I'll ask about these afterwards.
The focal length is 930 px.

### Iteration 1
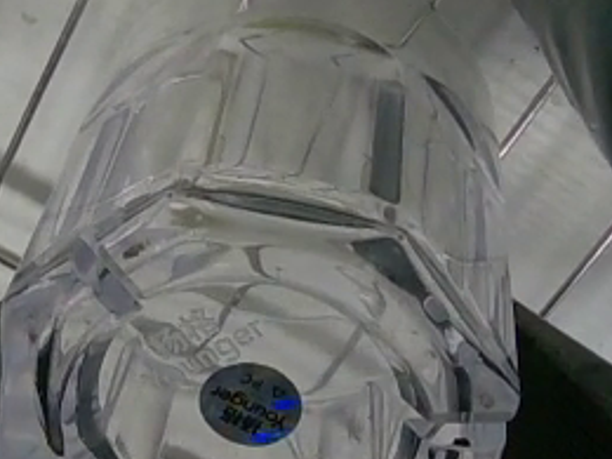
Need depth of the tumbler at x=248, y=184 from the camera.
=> 4.1in
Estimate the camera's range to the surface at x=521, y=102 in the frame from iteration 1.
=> 8.4in
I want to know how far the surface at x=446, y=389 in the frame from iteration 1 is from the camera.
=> 4.4in

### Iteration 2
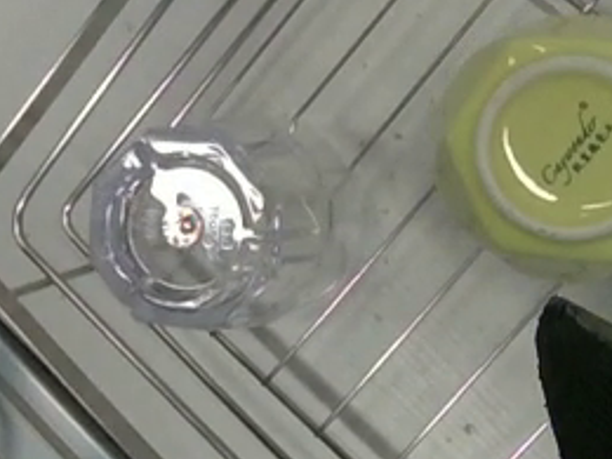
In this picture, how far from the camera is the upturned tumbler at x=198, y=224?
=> 11.6in

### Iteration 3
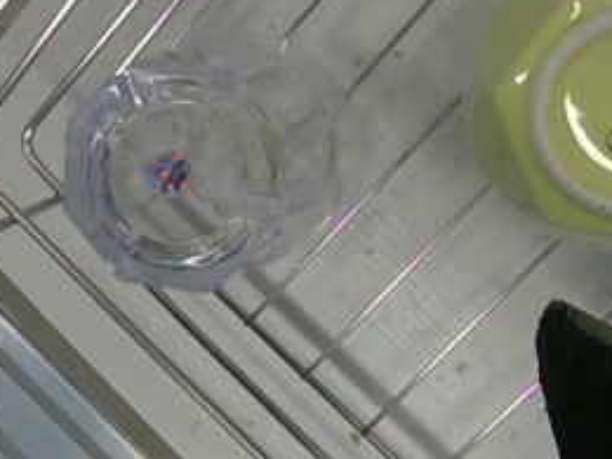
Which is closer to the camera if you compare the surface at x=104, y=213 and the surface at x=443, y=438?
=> The surface at x=104, y=213
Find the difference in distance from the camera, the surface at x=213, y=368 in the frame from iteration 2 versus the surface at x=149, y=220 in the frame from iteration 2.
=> 4.7in
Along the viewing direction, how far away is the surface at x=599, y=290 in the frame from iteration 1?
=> 9.2in
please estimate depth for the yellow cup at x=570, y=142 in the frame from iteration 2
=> 9.5in
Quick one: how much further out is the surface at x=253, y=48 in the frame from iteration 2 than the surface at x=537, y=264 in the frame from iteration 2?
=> 6.0in
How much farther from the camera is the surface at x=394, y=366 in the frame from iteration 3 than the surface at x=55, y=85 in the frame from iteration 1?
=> 5.9in
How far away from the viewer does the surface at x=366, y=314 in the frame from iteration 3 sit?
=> 14.5in
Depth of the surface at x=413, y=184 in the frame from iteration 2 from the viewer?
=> 15.4in
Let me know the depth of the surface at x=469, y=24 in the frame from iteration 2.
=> 14.9in
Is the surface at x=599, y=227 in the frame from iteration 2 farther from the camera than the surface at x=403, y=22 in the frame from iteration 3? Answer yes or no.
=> No
